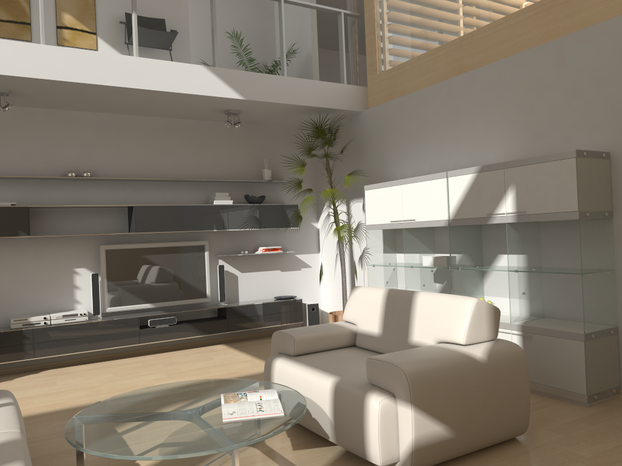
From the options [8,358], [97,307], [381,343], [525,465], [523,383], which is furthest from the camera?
[97,307]

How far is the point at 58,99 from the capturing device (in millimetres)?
5318

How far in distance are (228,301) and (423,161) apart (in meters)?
2.91

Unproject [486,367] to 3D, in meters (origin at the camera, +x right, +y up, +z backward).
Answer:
(0.96, -0.73, -2.94)

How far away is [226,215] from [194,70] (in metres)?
1.74

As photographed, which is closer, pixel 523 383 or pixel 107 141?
pixel 523 383

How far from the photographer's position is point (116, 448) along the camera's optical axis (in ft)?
7.54

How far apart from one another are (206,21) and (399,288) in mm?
4902

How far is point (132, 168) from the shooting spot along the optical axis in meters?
6.09

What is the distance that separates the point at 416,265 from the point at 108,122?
3.70 m

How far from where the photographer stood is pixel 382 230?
230 inches

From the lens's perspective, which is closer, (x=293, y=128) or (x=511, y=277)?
(x=511, y=277)

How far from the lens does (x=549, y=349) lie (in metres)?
3.89

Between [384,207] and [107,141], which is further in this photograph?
[107,141]

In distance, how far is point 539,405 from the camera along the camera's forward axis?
12.3 ft

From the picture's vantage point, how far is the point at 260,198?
21.8 ft

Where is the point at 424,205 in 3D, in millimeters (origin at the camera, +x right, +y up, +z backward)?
(1044, 249, -4963)

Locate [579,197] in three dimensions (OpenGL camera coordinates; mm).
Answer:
(1821, 241, -3659)

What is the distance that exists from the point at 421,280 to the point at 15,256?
410 centimetres

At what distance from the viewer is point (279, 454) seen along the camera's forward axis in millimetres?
3088

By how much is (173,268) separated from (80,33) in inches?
109

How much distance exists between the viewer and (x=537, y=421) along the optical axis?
11.3 ft

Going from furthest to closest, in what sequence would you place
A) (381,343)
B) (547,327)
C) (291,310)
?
(291,310) → (547,327) → (381,343)
